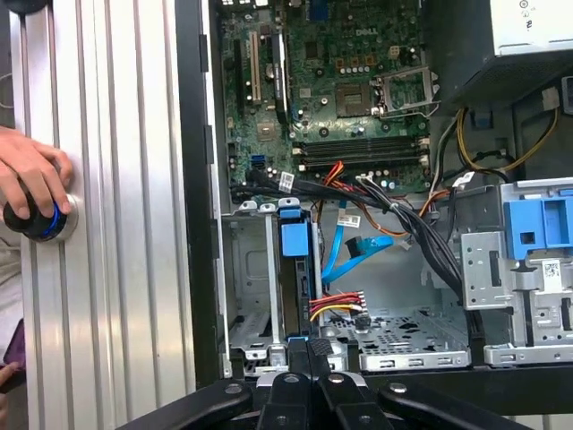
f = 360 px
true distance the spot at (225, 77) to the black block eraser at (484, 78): No black block eraser in this image.
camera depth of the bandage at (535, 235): Not in this picture.
